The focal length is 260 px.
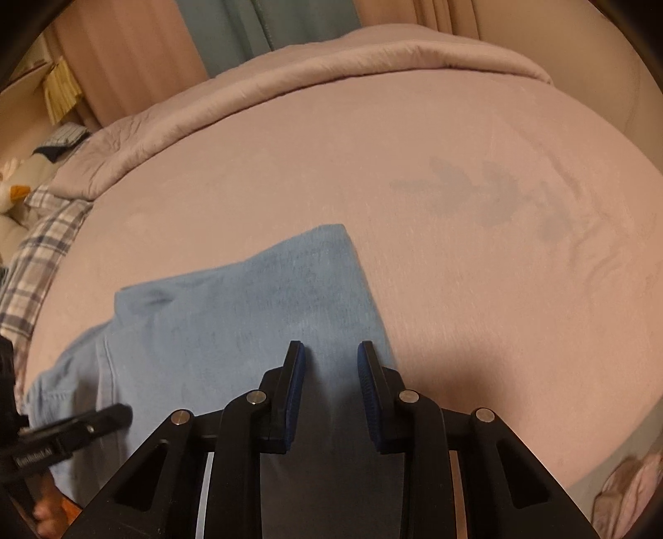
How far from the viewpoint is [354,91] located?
0.370 meters

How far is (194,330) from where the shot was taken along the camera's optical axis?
0.145 meters

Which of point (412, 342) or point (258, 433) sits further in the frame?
point (412, 342)

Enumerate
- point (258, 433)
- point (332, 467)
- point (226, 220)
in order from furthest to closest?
point (226, 220)
point (332, 467)
point (258, 433)

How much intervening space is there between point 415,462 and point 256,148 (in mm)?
372

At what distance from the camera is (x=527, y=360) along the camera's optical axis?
0.100 m

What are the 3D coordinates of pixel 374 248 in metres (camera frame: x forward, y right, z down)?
(0.161, 0.028, -0.023)

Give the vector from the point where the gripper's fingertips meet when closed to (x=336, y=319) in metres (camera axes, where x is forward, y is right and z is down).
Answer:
(0.003, 0.002, -0.019)

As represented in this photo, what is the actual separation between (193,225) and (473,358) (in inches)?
10.62

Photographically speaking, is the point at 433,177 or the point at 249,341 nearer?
the point at 249,341

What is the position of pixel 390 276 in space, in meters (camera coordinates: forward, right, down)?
(0.147, 0.034, -0.005)

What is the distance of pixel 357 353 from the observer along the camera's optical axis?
120mm

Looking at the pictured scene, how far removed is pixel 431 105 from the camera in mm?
277

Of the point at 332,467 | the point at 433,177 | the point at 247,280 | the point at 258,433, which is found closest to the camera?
the point at 258,433

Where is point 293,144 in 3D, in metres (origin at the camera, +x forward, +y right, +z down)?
(0.285, -0.047, -0.176)

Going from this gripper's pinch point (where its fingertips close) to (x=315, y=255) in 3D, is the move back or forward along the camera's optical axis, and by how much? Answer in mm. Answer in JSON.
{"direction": "forward", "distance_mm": 28}

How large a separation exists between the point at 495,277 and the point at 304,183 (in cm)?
17.8

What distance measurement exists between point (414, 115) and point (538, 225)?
0.219 metres

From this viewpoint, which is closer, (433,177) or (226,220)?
(433,177)

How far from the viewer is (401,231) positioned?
0.539 feet

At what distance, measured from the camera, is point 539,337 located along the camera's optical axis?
0.340 ft

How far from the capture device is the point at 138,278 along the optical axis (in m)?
0.218

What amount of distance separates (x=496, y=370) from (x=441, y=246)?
0.082 meters

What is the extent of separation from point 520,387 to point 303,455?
0.109m

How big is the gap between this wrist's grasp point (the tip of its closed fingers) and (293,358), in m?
0.033

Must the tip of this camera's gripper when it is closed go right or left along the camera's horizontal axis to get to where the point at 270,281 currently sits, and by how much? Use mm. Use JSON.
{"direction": "left", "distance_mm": 38}

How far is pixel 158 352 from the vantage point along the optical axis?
14.5cm
